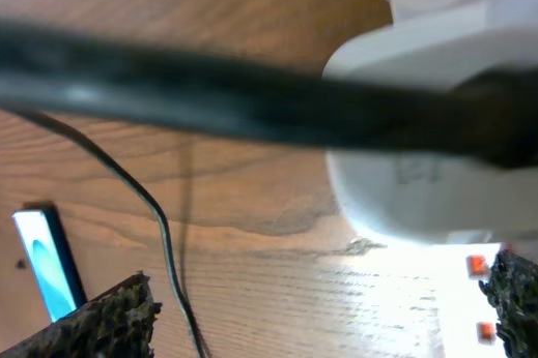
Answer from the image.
side-to-side offset of the phone from fingertips -> left by 0.244 m
